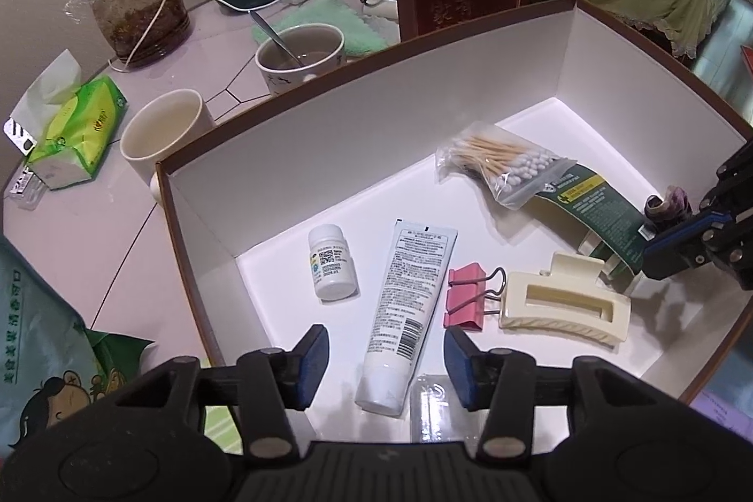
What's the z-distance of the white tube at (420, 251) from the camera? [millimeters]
271mm
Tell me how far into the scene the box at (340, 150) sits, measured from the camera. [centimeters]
26cm
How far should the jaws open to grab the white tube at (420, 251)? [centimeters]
3cm
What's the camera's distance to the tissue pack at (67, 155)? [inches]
13in
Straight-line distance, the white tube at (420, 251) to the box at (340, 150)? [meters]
0.09m
